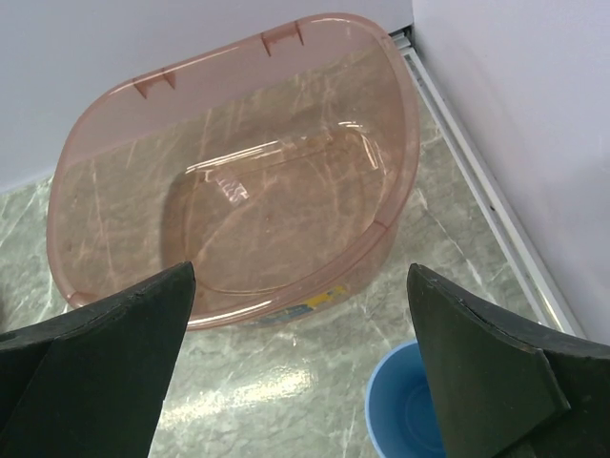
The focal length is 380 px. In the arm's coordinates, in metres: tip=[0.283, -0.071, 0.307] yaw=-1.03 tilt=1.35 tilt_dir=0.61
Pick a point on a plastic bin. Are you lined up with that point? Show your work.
Plastic bin: at (254, 161)
Spot straight below the gripper: (388, 362)
Offset right in the image ≈ -0.177 m
Offset up in the image ≈ 0.293 m
Image right, in the arm's axes = (cos(yaw), sin(yaw)) = (cos(-1.03), sin(-1.03)) = (0.515, -0.857)
Image up, in the arm's axes = (-sin(yaw), cos(yaw)) = (0.857, 0.515)
Move = offset right × image right + offset up × image up = -0.177 × (0.515, -0.857) + 0.293 × (0.857, 0.515) = (0.160, 0.303) m
New position = tip + move = (0.283, -0.071) + (0.160, 0.303) = (0.443, 0.232) m
Length of the move = √(0.160² + 0.303²) = 0.343 m
Lined up (within 0.02 m)? 0.343 ≥ 0.02, so no
